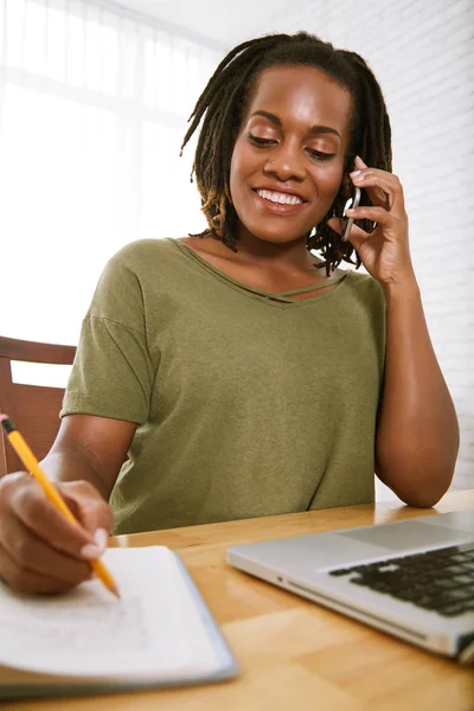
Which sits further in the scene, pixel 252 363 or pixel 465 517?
pixel 252 363

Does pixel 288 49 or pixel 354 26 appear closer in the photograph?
pixel 288 49

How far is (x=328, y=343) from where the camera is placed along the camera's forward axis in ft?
3.31

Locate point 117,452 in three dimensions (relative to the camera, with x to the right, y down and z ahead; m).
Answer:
(-0.15, 0.12, 0.85)

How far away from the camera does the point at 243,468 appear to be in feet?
2.95

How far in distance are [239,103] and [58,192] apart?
9.69ft

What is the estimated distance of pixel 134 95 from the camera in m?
4.09

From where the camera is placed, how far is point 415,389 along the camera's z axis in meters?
0.98

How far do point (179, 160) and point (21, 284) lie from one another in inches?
52.3

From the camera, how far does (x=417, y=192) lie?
3314 millimetres

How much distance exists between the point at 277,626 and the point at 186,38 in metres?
4.47

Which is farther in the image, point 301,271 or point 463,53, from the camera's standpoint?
point 463,53

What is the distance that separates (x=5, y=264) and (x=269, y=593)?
3.51m

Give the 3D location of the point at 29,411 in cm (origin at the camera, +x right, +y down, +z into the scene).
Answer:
(-32, 9, 104)

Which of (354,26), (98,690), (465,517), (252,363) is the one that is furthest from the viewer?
(354,26)

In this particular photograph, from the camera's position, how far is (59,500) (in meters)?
0.43

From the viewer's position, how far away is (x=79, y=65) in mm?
3879

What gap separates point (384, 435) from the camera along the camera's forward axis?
39.7 inches

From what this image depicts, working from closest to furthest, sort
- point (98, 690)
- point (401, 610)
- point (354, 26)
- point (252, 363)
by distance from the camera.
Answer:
point (98, 690) < point (401, 610) < point (252, 363) < point (354, 26)

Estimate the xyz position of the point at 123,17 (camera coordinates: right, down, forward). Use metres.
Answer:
(-0.68, -2.04, 4.02)

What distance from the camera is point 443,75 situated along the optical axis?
3.17 m

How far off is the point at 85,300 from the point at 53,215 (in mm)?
517

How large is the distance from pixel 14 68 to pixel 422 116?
2.22 m
